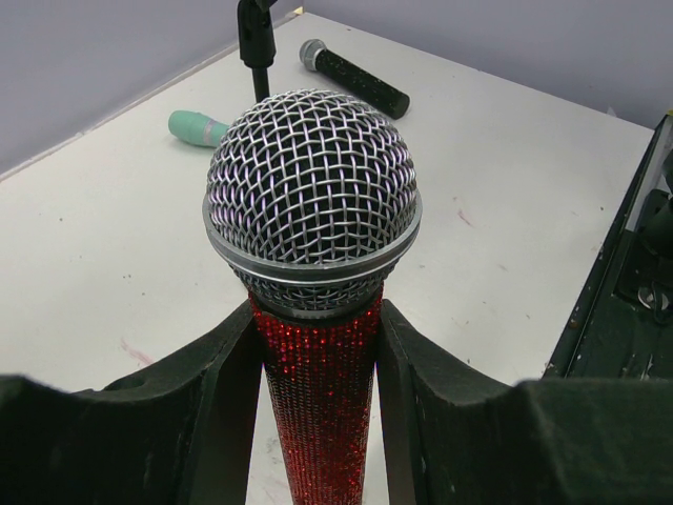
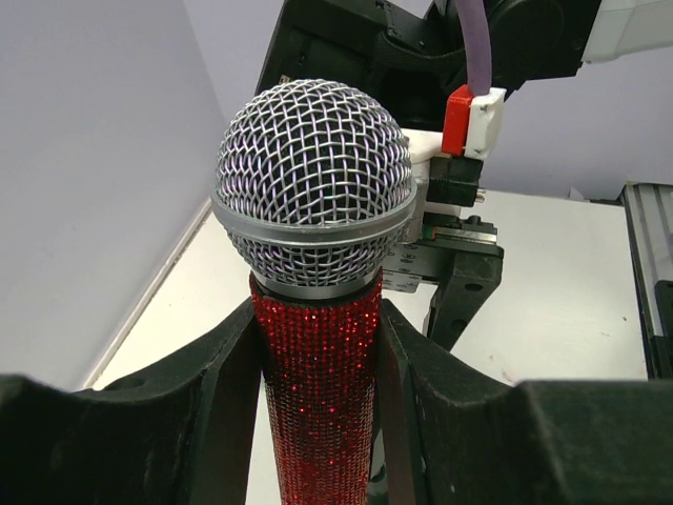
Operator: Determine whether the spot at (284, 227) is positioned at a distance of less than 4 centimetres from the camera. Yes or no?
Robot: no
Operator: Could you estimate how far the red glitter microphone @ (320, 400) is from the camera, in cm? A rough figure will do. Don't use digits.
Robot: twelve centimetres
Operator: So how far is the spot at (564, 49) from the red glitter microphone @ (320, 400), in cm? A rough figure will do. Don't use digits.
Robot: nineteen centimetres
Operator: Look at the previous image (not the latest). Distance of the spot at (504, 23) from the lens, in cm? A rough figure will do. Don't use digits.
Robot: seventy-one centimetres
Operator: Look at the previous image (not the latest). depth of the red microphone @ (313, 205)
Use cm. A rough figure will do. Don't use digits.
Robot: eight centimetres
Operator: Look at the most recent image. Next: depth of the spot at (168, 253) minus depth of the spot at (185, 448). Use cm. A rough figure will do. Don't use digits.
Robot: sixty-five centimetres
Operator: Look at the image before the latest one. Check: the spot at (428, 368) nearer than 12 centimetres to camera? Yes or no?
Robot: yes
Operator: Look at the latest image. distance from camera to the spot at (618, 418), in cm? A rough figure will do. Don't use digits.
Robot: three centimetres
